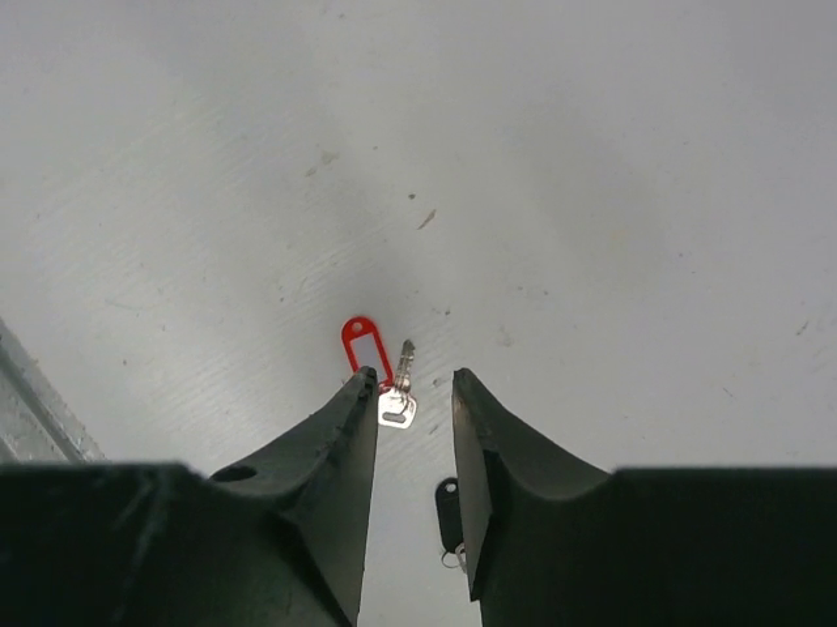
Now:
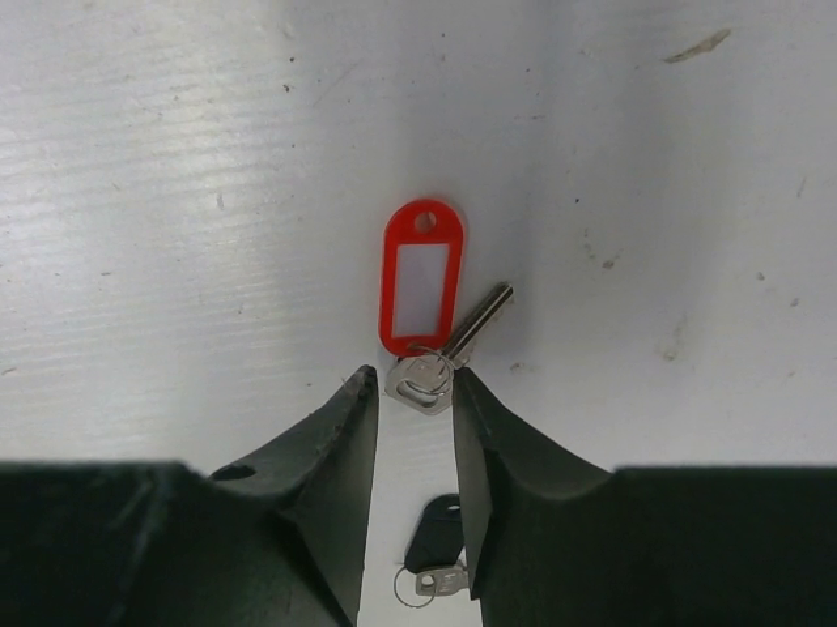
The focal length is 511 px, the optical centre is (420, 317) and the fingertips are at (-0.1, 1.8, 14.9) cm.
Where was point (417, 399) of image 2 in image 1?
[396, 421]
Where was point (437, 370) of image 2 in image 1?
[398, 399]
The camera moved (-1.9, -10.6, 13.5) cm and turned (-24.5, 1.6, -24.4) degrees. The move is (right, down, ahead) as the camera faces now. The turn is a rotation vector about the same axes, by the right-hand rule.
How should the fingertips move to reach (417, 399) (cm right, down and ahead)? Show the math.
In image 1: (396, 421)
Lens distortion: small
With the camera's turn undone = (396, 421) rotated by (24.5, -1.6, 24.4) degrees = (387, 183)
Shift in y = 183 − 399 = -216 px
Pixels from centre = 183 − 317 = -134 px
Depth = (focal length × move down − pixels from centre × move ahead) ÷ shift = (511 × (-10.6) − (-134) × 13.5) ÷ (-216) = (-5416.6 − (-1809)) ÷ (-216) = -3607.6 ÷ (-216) = 16.7 cm
Right of the camera = (x − centre x) × depth ÷ focal length = (417 − 420) × 16.7 ÷ 511 = -0.1 cm
Down from the camera = (y − centre y) × depth ÷ focal length = (399 − 317) × 16.7 ÷ 511 = 2.7 cm
Offset = (right, down, depth) − fingertips = (-0.1, 2.7, 16.7) − (-0.1, 1.8, 14.9) = (0.0, 0.9, 1.8) cm
Between the fingers? no
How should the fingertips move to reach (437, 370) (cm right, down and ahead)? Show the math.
In image 1: (398, 399)
Lens distortion: small
With the camera's turn undone = (398, 399) rotated by (24.5, -1.6, 24.4) degrees = (398, 163)
Shift in y = 163 − 370 = -207 px
Pixels from centre = 163 − 317 = -154 px
Depth = (focal length × move down − pixels from centre × move ahead) ÷ shift = (511 × (-10.6) − (-154) × 13.5) ÷ (-207) = (-5416.6 − (-2079)) ÷ (-207) = -3337.6 ÷ (-207) = 16.1 cm
Right of the camera = (x − centre x) × depth ÷ focal length = (437 − 420) × 16.1 ÷ 511 = 0.5 cm
Down from the camera = (y − centre y) × depth ÷ focal length = (370 − 317) × 16.1 ÷ 511 = 1.7 cm
Offset = (right, down, depth) − fingertips = (0.5, 1.7, 16.1) − (-0.1, 1.8, 14.9) = (0.6, -0.1, 1.2) cm
Between the fingers? maybe
